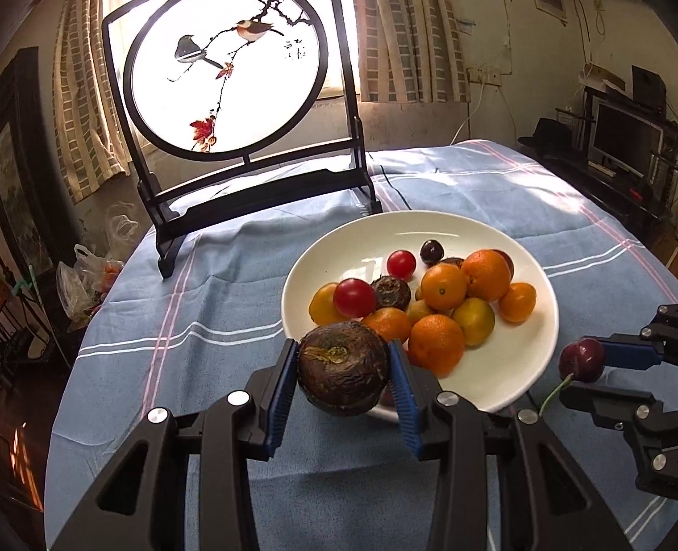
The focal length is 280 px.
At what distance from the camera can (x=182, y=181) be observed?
3.263 ft

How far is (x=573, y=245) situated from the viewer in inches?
11.16

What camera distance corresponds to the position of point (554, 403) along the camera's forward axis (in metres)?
0.151

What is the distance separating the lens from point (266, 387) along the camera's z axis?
0.085 meters

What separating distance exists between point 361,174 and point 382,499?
405mm

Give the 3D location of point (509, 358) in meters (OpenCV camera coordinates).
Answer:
(0.139, 0.068, 0.187)

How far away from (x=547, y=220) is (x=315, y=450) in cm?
43.6

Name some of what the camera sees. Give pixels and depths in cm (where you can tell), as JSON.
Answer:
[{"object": "white plate", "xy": [516, 374], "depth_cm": 16.5}, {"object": "round bird-painted screen", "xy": [225, 66], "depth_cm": 27.2}, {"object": "dark brown water chestnut", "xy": [343, 373]}, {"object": "blue striped tablecloth", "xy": [167, 343], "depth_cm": 25.6}]

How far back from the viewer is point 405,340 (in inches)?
7.56

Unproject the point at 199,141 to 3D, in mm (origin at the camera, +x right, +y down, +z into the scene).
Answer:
(-202, -194, 325)

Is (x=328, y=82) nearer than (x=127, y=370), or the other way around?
(x=127, y=370)

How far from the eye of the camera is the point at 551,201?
36.9 cm

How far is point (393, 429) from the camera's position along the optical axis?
0.550ft

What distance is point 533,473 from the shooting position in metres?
0.040

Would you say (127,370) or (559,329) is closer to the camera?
(559,329)

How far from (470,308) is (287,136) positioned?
1015 millimetres

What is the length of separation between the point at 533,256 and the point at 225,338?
1.223ft
